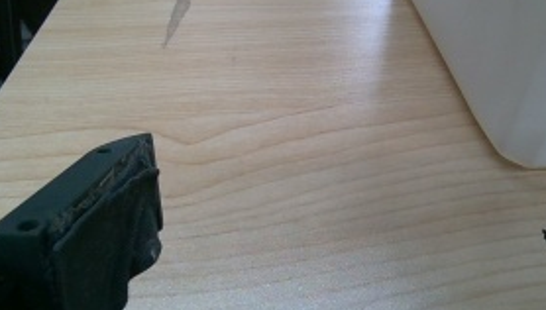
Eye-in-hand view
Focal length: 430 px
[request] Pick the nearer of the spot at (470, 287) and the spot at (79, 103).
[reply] spot at (470, 287)
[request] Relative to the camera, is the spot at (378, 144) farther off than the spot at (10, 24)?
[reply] No
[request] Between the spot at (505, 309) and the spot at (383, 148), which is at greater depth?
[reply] spot at (383, 148)
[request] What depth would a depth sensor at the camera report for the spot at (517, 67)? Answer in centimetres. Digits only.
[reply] 12.1
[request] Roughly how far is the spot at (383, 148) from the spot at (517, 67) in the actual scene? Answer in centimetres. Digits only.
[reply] 5.4
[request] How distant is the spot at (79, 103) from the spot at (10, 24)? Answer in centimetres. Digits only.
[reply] 108.2
